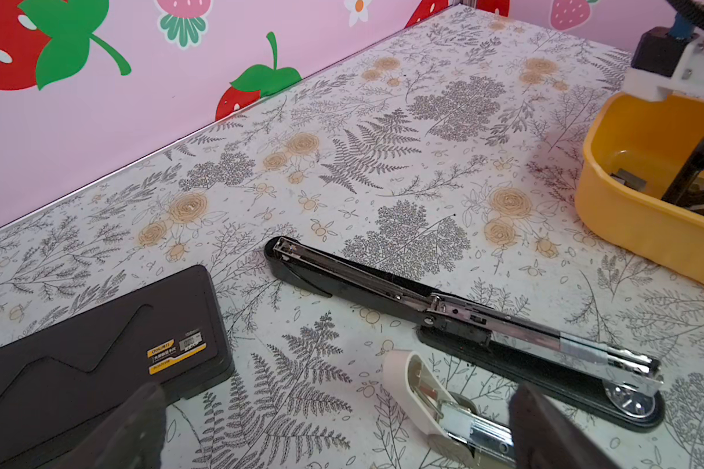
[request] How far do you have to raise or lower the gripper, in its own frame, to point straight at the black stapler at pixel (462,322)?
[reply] down by 113mm
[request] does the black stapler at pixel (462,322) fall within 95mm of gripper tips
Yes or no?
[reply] no
